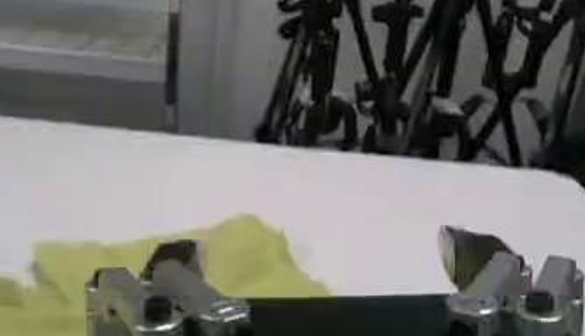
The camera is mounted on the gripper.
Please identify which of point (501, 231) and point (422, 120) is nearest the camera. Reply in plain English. It looks like point (501, 231) is nearer.
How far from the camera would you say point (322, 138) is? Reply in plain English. About 43.6 inches.
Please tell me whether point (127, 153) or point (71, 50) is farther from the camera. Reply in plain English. point (71, 50)
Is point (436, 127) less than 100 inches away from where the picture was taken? Yes
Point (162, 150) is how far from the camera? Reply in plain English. Point (162, 150) sits about 21.0 inches away.
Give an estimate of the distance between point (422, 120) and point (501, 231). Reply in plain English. Straight line: 29.1 inches.
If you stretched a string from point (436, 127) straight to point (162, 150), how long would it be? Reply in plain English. The distance is about 31.4 inches.
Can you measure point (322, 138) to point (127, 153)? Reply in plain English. 24.6 inches
